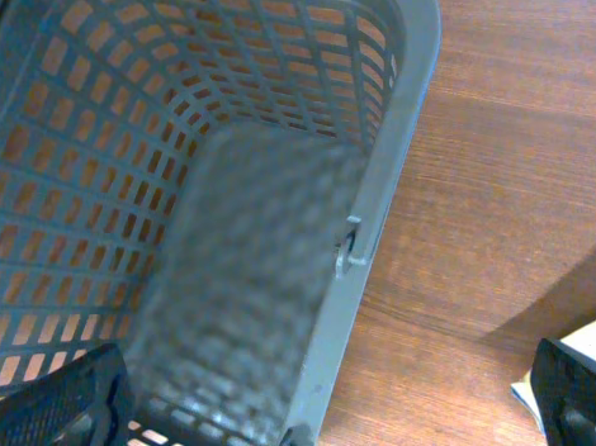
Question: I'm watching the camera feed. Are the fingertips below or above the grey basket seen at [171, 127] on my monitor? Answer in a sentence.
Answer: In the image, the fingertips are below the grey basket seen at [171, 127].

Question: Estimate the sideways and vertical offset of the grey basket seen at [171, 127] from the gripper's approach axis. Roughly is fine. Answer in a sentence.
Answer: It's 18 centimetres to the left and 4 centimetres down.

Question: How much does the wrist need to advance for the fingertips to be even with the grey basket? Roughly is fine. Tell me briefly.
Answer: Around 38 centimetres to go.

